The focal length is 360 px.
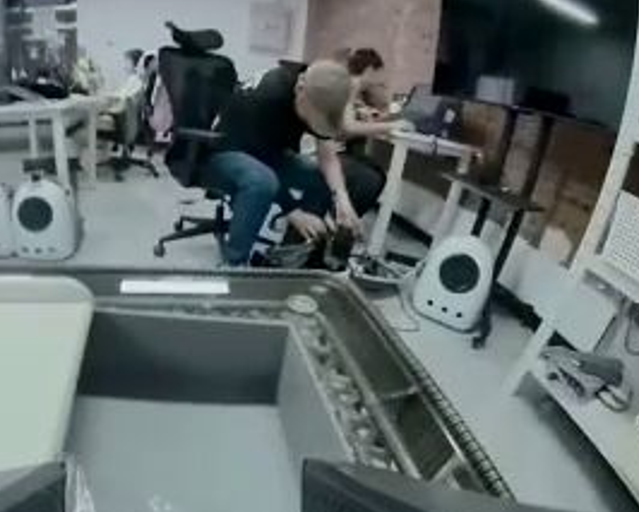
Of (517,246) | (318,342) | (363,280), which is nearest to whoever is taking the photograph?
(318,342)

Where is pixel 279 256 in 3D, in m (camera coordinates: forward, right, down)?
(1.767, -0.187, -0.002)

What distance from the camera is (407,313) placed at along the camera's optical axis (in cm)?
177.2

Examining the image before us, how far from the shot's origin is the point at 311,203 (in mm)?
1773

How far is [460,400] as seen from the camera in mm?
1329

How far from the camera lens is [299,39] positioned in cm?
489.6

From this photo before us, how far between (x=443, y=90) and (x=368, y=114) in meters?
0.713

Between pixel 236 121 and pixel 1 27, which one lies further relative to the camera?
pixel 1 27

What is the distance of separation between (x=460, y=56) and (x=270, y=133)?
1.188 metres

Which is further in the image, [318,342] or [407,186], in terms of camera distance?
[407,186]

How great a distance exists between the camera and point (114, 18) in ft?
12.193

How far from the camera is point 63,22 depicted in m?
3.445

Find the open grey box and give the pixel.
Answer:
(181, 368)

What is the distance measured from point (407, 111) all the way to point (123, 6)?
3.885 metres

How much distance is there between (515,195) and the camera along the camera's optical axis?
5.797ft

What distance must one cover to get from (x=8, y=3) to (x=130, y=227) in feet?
13.916

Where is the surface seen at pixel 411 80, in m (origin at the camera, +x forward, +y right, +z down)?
(2.971, 0.804, -1.411)

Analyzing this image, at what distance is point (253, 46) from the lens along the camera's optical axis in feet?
15.406
